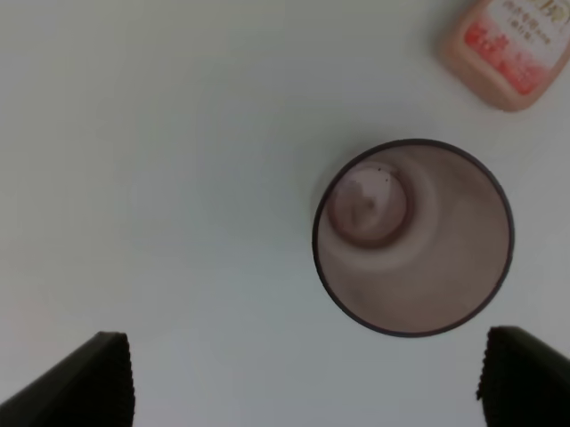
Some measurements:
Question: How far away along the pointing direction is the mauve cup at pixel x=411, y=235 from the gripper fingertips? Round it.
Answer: Counting only the direction the gripper points, the mauve cup at pixel x=411, y=235 is ahead of the jaw tips by 15 centimeters.

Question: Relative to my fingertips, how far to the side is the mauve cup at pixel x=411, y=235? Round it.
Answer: The left/right displacement of the mauve cup at pixel x=411, y=235 relative to the tool tip is 6 centimeters to the right.

